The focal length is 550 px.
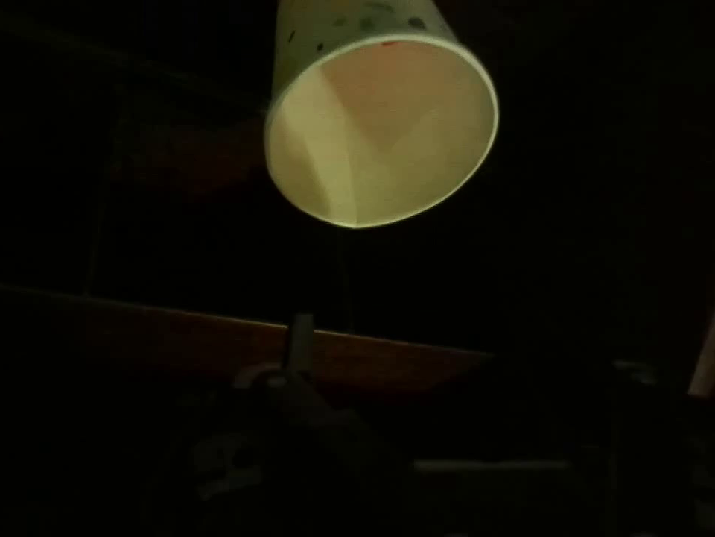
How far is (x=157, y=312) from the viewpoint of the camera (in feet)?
0.723

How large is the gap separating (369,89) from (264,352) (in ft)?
0.461

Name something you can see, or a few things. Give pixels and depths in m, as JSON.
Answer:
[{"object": "cup", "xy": [380, 130], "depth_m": 0.235}]

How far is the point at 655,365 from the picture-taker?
10.34 inches

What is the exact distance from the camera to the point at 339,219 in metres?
0.224

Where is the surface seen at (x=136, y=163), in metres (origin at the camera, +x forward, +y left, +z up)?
(0.311, 0.128, 0.061)

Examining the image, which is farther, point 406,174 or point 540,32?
point 540,32

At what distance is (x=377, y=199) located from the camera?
23.0 cm

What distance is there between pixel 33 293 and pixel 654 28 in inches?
12.27

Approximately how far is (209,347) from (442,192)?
127mm

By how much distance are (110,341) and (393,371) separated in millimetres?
148

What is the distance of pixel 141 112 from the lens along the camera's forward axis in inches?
11.29

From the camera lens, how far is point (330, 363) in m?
0.284

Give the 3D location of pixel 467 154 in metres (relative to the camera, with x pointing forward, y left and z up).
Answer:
(0.211, -0.041, 0.043)

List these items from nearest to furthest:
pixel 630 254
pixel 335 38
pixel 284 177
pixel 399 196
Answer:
pixel 335 38 < pixel 284 177 < pixel 399 196 < pixel 630 254

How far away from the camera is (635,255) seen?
0.909 ft

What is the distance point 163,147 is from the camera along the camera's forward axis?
1.011 ft

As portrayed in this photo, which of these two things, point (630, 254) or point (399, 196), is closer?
point (399, 196)
